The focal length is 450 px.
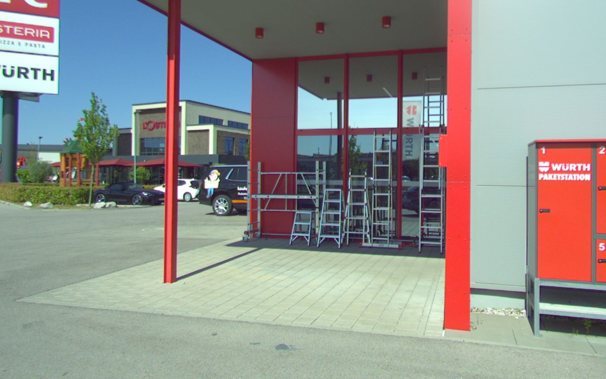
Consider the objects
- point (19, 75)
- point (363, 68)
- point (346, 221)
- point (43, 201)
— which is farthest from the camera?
point (19, 75)

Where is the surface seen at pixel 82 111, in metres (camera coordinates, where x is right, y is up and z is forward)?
(-11.51, 4.00, 24.17)

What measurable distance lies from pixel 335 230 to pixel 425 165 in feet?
8.13

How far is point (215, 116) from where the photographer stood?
5138cm

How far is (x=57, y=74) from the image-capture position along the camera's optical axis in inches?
1693

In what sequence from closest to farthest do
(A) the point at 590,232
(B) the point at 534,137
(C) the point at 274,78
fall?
(A) the point at 590,232
(B) the point at 534,137
(C) the point at 274,78

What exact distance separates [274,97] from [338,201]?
2.88 meters

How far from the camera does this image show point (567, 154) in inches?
146

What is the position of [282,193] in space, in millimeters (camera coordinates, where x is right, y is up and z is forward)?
(-451, -88, 10110)

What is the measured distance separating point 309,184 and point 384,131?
1990 mm

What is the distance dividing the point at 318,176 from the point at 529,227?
17.1 ft

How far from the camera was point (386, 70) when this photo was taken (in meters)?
10.9

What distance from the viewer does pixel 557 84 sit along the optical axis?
4.26 meters

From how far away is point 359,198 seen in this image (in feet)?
32.3

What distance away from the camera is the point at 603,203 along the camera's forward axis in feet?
11.8

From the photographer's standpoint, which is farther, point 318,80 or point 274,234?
point 318,80

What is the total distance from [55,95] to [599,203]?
156 feet

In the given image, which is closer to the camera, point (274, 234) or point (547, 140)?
point (547, 140)

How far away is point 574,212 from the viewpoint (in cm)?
369

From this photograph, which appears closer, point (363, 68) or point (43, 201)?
point (363, 68)

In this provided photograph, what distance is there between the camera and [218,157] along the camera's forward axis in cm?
4134

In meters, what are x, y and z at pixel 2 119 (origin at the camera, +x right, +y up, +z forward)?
(-27.37, 6.29, 42.88)

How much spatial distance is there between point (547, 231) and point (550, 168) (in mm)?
853
